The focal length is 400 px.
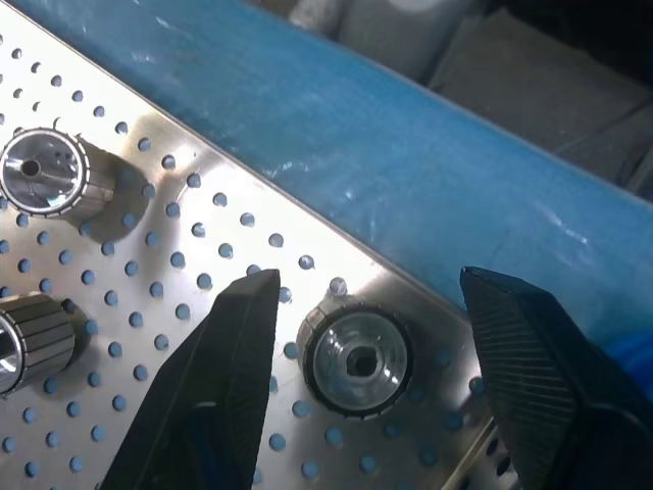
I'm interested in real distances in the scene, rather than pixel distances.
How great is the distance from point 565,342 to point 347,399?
0.070 meters

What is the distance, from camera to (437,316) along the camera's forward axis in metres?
0.138

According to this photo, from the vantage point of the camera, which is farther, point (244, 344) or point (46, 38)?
point (46, 38)

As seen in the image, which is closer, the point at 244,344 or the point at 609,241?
the point at 244,344

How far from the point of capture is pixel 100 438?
0.152m

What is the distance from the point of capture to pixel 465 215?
0.456 feet

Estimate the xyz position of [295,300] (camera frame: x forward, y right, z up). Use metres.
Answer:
(0.146, -0.011, -0.019)

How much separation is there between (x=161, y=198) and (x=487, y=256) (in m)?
0.123

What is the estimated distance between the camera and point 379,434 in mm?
136

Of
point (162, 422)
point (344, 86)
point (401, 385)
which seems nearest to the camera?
point (162, 422)

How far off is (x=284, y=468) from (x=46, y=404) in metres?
0.099

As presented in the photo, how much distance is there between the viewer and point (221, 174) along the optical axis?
0.155 meters

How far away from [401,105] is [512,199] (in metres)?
0.053

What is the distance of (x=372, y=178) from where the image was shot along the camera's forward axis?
14.5 centimetres

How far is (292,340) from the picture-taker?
0.472 ft

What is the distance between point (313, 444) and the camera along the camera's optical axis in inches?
5.44

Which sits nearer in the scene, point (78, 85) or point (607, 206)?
point (607, 206)

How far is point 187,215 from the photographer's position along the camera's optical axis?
15.5 centimetres

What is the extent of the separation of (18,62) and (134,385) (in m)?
0.150

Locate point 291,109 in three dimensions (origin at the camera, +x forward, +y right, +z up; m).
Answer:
(0.153, -0.013, 0.053)

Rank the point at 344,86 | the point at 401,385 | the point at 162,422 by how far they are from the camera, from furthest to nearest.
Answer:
1. the point at 344,86
2. the point at 401,385
3. the point at 162,422

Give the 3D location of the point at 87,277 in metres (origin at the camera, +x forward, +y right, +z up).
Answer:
(0.161, -0.097, -0.012)

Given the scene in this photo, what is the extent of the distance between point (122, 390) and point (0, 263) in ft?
0.253
